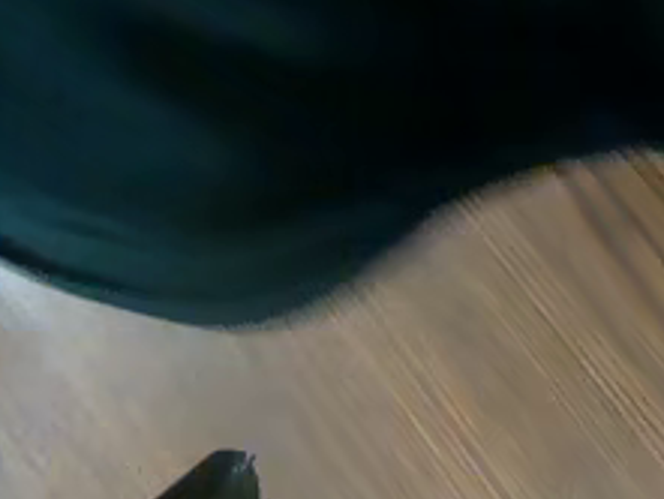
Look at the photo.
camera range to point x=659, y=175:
27.3 cm
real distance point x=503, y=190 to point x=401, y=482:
9.5 cm
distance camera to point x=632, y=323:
27.7 cm
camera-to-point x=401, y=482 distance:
30.9 cm
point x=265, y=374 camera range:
32.9 cm
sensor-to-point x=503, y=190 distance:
29.3 cm
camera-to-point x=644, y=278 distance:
27.5 cm
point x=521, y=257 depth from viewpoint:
29.1 cm
